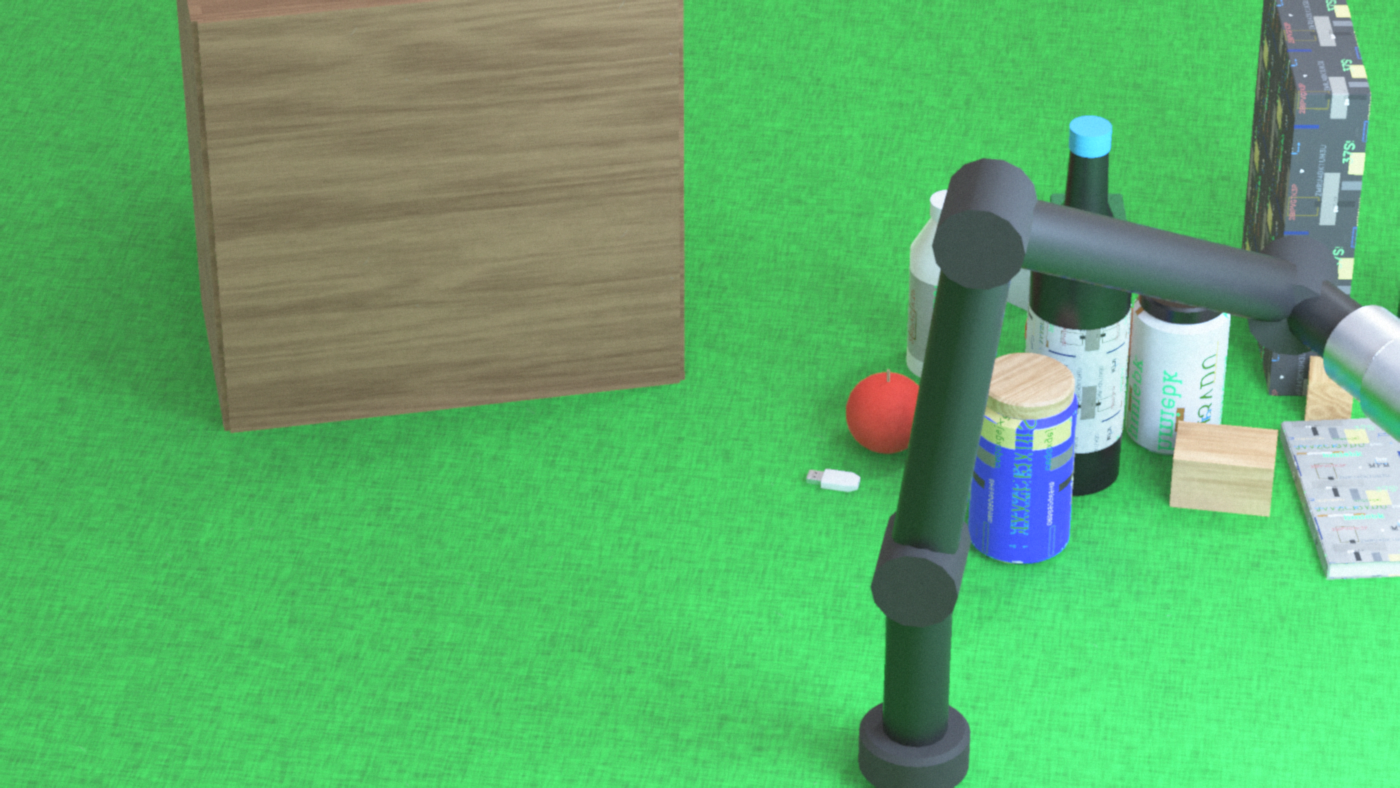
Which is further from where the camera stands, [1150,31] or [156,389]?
[1150,31]

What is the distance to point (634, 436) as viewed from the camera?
10.204ft

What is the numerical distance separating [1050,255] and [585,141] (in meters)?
0.582

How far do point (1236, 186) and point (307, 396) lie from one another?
0.836m

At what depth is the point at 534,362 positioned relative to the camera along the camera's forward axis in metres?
3.133

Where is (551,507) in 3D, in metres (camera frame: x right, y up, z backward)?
(-0.112, -0.085, -3.033)

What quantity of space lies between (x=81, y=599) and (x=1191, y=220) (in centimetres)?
100.8

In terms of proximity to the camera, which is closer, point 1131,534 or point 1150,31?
point 1131,534

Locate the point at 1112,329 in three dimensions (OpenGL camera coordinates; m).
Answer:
(0.304, 0.047, -2.967)

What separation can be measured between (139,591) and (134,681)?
0.106 metres

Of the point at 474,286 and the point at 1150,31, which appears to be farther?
the point at 1150,31

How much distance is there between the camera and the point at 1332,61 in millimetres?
3042

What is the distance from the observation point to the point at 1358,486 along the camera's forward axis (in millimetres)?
3030

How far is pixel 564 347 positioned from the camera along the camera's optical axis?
3.131 meters

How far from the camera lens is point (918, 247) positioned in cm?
312.6

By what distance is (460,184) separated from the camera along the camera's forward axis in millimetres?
3031

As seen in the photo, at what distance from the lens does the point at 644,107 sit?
302.5 centimetres
